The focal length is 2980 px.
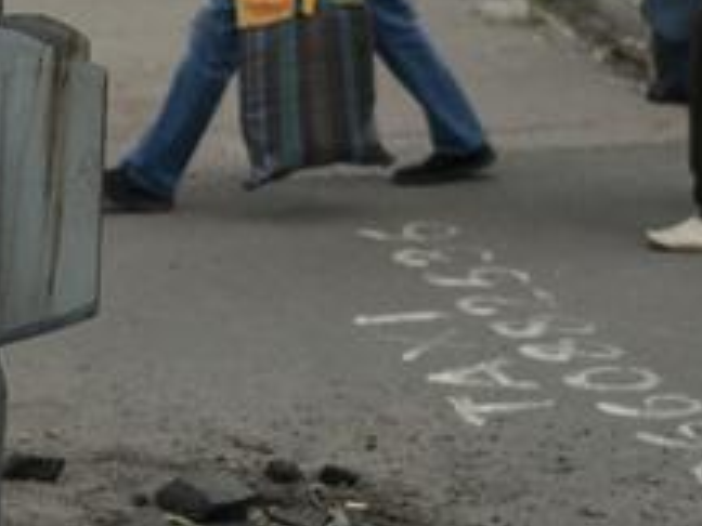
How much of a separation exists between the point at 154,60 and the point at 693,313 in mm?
3427

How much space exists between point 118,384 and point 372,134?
5.67 feet

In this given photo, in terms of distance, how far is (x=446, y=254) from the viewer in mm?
8055

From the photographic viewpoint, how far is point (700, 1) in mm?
8172

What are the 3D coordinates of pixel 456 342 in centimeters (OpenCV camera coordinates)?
(25, 19, 724)

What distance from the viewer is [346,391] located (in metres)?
6.82

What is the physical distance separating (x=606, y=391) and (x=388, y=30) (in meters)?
2.10

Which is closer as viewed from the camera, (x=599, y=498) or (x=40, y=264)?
(x=40, y=264)

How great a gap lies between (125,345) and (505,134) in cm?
268

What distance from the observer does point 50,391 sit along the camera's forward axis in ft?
22.1

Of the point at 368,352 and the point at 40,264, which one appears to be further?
the point at 368,352

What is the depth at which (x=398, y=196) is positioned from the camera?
28.6 feet

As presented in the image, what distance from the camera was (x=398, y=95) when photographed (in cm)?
1006

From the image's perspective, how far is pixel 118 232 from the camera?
825 centimetres

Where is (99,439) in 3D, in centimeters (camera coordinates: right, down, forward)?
(-54, 38, 640)

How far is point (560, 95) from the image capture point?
10077 mm

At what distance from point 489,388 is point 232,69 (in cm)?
182

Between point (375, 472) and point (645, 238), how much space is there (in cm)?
219

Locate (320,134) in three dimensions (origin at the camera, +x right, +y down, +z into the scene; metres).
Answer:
(-0.09, -0.35, 8.25)

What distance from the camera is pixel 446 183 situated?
8.86m
